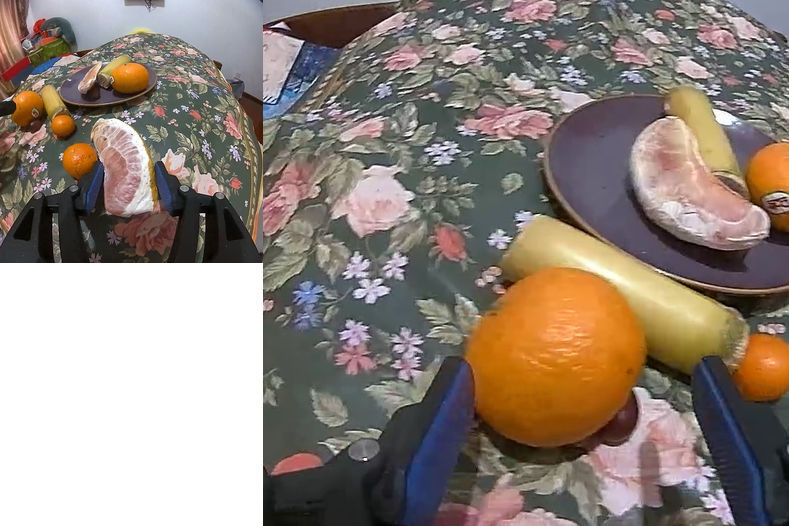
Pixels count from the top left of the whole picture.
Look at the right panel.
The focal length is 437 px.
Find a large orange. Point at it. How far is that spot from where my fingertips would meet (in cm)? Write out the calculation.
Where the fingertips would meet: pixel (585, 367), depth: about 13.1 cm
Large orange: pixel (556, 356), depth: about 12.7 cm
Ahead = object depth - fingertip depth = 12.7 - 13.1 = -0.4 cm
Right of the fingertips: about -0.8 cm
Down from the fingertips: about -0.4 cm
Total distance = sqrt(ahead^2 + right^2 + down^2) = sqrt((-0.4)^2 + (-0.8)^2 + (-0.4)^2) = 1.0 cm
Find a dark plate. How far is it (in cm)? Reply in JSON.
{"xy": [585, 155], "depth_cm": 27.2}
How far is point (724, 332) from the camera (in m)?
0.18
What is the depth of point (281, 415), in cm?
13.0
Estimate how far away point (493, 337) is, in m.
0.13
